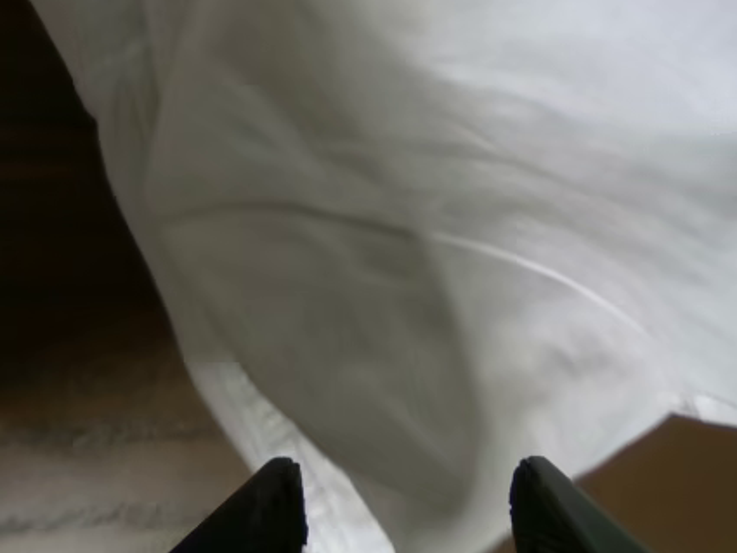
1. Find the depth of the spot at (267,387).
Options: 3.3 centimeters | 13.5 centimeters | 6.7 centimeters
13.5 centimeters
2. Find the depth of the spot at (212,418).
Options: 6.6 centimeters | 13.5 centimeters
13.5 centimeters
3. Find the depth of the spot at (295,35).
Options: 6.7 centimeters | 12.6 centimeters | 44.4 centimeters | 23.6 centimeters
12.6 centimeters
4. Find the depth of the spot at (519,170).
Options: 15.4 centimeters | 7.0 centimeters
15.4 centimeters
5. Find the depth of the spot at (340,160).
Options: 53.9 centimeters | 27.1 centimeters | 13.6 centimeters | 6.8 centimeters
13.6 centimeters
